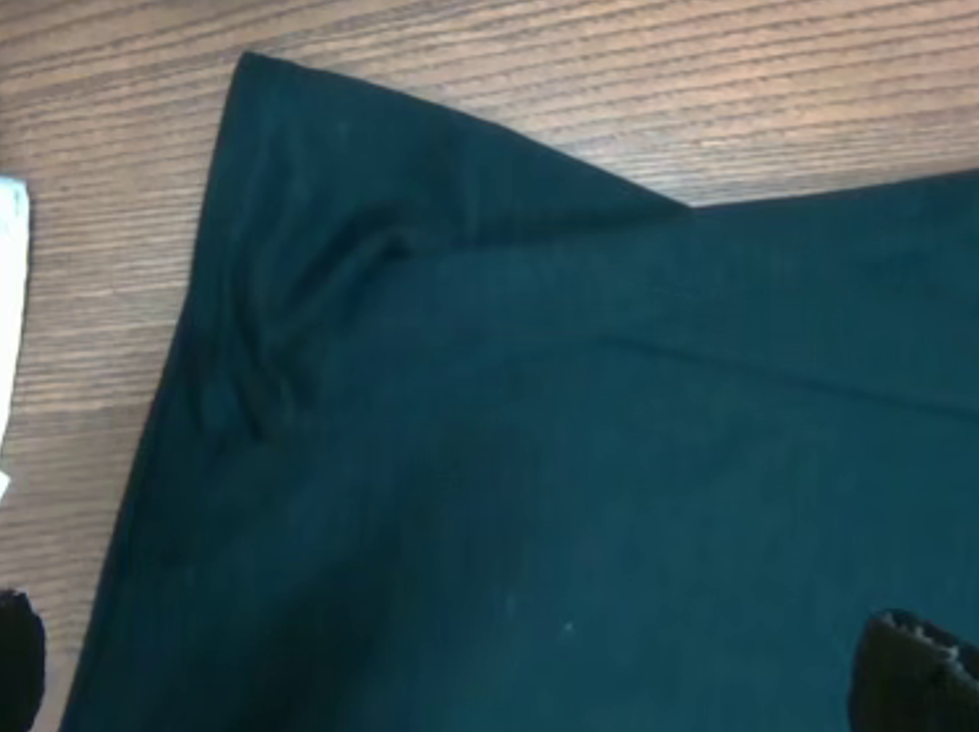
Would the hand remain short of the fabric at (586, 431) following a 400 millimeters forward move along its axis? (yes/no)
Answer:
No.
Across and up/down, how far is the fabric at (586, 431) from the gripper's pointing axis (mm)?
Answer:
Right 52 millimeters, then down 103 millimeters.
